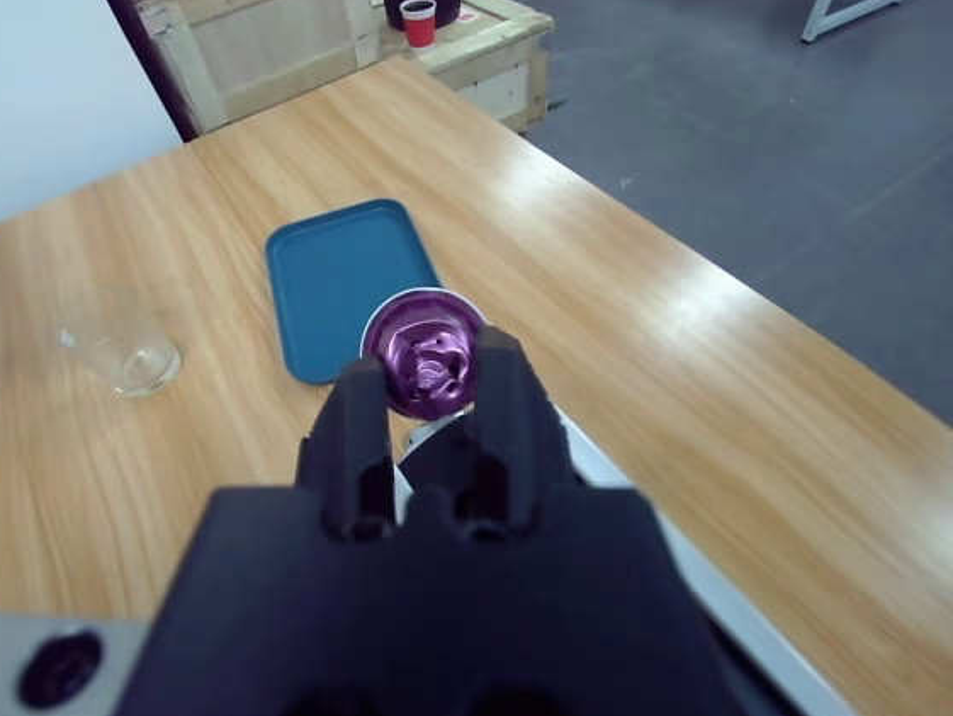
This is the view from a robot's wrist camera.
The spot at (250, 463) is 0 centimeters above the table.
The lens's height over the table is 38 centimeters.
